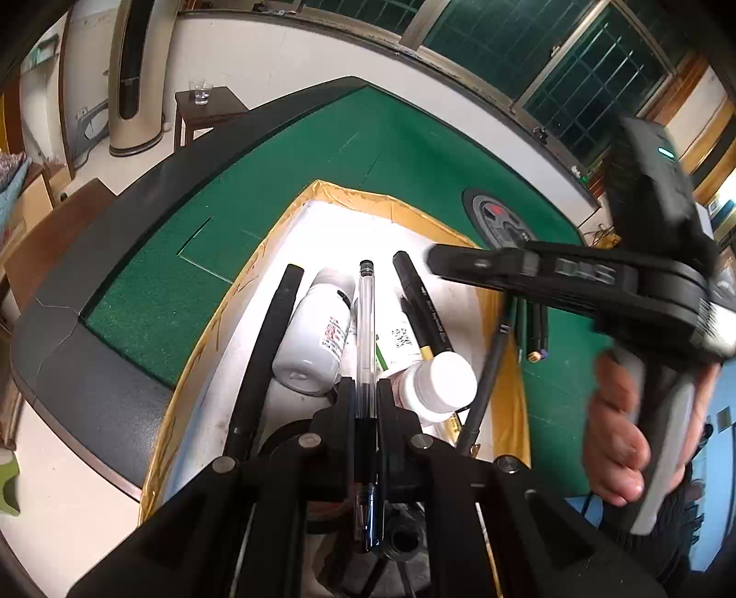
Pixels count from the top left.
From the camera, how far is the spot at pixel (593, 216)?
[a] 17.5 cm [b] 123.8 cm [c] 64.5 cm [d] 33.6 cm
Answer:
b
Report the depth value at the spot at pixel (315, 135).
[a] 22.3 cm [b] 45.5 cm [c] 31.8 cm [d] 64.9 cm
Answer:
c
Is the spot at pixel (494, 494) nearer the camera than the spot at pixel (185, 470) is?
[a] No [b] Yes
Answer:
b
distance the spot at pixel (185, 470) and the spot at pixel (185, 236)
[a] 8.0 cm [b] 4.0 cm [c] 15.7 cm
Answer:
c
Could you check if the spot at pixel (448, 321) is closer to the camera than 50 cm?
[a] Yes [b] No
Answer:
a
Range to the spot at pixel (185, 236)?
[a] 37.5 cm [b] 17.2 cm
Answer:
b
If I'm looking through this camera, how far away is the spot at pixel (382, 298)?
[a] 21.4 cm [b] 12.1 cm
Answer:
a
